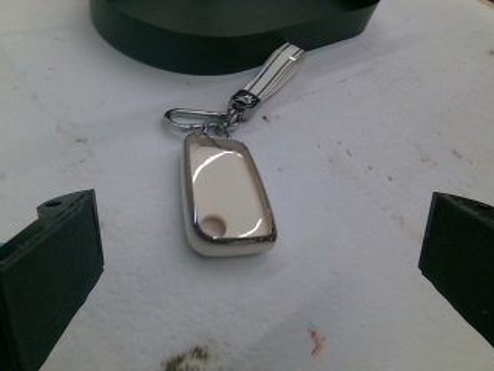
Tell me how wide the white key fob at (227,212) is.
4.1 centimetres
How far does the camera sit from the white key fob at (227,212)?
15.6 centimetres
